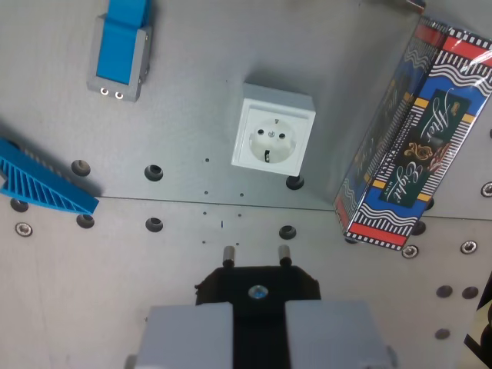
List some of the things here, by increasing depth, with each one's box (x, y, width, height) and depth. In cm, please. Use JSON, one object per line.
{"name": "blue plastic part", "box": [97, 0, 54, 85], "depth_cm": 35.9}
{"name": "blue and gray clamp", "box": [87, 0, 65, 102], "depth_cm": 36.9}
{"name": "white power socket", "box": [231, 84, 85, 92], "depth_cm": 39.9}
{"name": "blue plastic part", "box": [0, 139, 99, 75], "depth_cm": 42.3}

